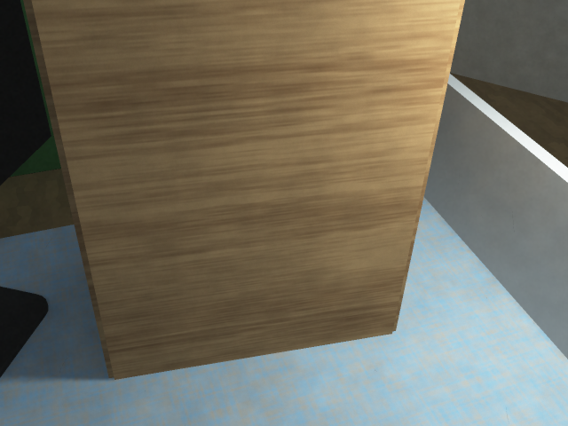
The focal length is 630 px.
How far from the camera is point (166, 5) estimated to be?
0.478 m

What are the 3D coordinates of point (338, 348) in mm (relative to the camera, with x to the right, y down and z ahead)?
(67, 165, 772)

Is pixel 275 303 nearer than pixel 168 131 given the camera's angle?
No

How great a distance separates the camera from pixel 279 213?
0.629m

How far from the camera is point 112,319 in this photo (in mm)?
666

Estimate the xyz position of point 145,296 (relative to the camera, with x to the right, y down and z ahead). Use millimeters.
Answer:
(-144, 87, 657)

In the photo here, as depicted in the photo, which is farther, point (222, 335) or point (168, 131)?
point (222, 335)

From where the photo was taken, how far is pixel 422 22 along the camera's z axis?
1.759 feet

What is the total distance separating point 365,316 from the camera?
0.759 meters

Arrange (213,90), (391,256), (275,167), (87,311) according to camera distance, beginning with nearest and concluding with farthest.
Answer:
(213,90), (275,167), (391,256), (87,311)

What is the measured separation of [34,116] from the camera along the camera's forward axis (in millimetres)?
838

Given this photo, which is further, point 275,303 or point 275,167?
point 275,303

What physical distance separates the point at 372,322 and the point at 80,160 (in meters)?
0.404

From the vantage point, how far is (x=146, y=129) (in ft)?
1.765

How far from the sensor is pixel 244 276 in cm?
67.2

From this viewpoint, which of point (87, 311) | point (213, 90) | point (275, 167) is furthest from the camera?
point (87, 311)

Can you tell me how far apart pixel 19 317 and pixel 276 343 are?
320 mm

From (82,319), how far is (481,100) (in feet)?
1.961

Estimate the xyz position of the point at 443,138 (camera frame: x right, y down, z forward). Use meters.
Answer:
(0.235, -0.111, 0.935)

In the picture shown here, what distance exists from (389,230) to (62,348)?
1.354 feet

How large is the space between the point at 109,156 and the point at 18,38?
33.4 centimetres

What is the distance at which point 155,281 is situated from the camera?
647mm

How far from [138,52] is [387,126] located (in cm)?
23.8
